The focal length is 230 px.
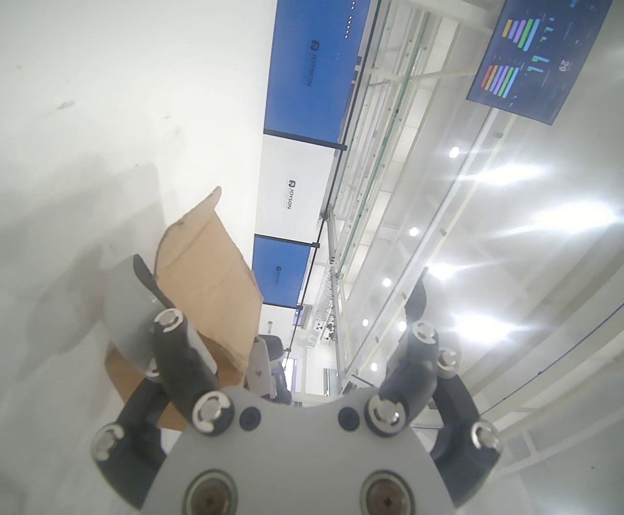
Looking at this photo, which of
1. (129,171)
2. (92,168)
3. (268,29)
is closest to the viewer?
(92,168)

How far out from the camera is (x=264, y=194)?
3123 mm

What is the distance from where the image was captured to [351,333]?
6.731 m

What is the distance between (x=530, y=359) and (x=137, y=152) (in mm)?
5355

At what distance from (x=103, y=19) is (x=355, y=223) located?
251.58 inches

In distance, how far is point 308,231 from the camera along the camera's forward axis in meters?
3.351

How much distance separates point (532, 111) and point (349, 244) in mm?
4683

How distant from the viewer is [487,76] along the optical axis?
2.155 metres

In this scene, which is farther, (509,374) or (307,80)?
(509,374)

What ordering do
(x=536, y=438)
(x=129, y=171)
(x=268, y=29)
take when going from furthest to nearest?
(x=536, y=438) > (x=268, y=29) > (x=129, y=171)

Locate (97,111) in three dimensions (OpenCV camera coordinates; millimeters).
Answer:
(-93, -66, 98)

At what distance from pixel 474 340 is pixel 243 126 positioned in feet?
17.855

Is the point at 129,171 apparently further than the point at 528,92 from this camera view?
No

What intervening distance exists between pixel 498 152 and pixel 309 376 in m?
6.484

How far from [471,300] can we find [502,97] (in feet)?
11.146

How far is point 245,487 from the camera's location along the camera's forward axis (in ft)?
0.153

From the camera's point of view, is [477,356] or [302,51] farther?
[477,356]

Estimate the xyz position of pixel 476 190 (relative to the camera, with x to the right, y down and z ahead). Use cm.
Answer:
(305.3, -117.2, 400.0)

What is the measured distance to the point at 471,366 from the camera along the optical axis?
437.7 cm

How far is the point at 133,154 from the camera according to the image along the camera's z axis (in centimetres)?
12.9

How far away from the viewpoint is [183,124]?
0.573ft

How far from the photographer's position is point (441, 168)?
14.880 ft

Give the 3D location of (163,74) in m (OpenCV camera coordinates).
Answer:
(-0.087, -0.114, 0.138)
